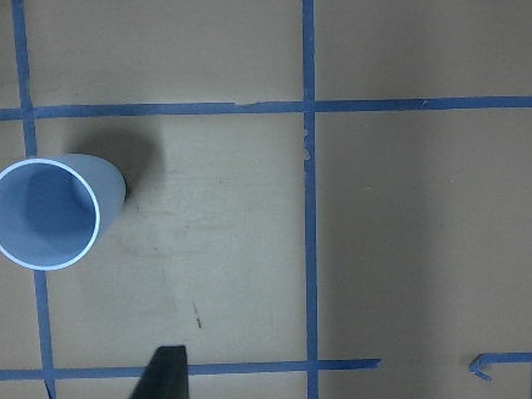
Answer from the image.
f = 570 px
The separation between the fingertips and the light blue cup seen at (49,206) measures 0.387 meters.
